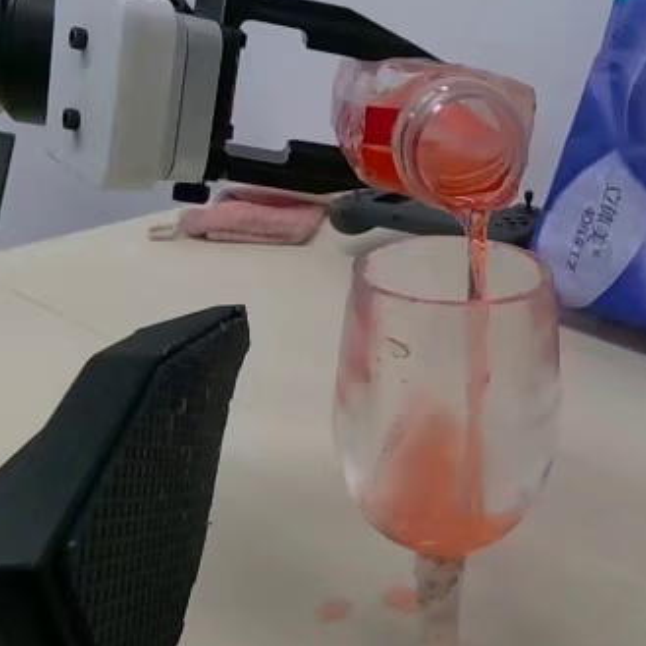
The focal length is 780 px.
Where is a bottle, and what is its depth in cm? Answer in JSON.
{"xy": [464, 158], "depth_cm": 23.1}
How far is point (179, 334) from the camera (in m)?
0.085
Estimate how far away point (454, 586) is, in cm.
26.8
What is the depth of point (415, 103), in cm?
22.8
